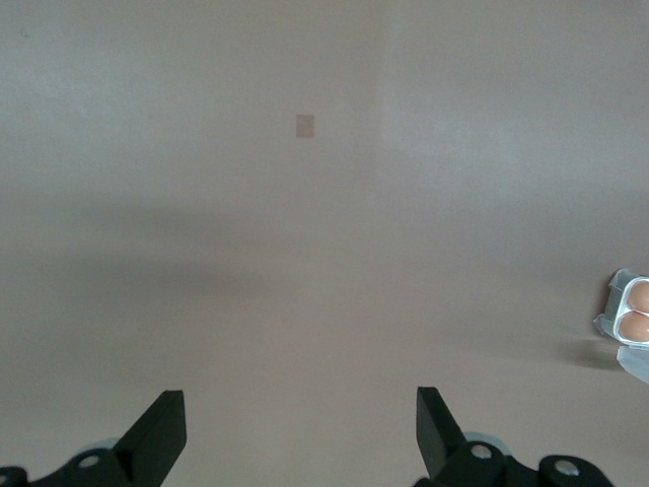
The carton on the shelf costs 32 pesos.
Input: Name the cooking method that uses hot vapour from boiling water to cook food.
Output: Steaming
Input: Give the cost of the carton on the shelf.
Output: The carton costs 32 pesos.
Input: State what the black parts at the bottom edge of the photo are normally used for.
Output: Gripping and picking up objects
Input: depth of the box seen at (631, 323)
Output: 54.7 centimeters
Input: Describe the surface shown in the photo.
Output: It is a plain, smooth, pale greyish surface with soft shadows and reflections.
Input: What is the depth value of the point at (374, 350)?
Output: 58.9 centimeters
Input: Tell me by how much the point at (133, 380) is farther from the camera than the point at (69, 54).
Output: 8.6 centimeters
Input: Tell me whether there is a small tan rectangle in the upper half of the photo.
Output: Yes, there is a small tan rectangle in the upper half.
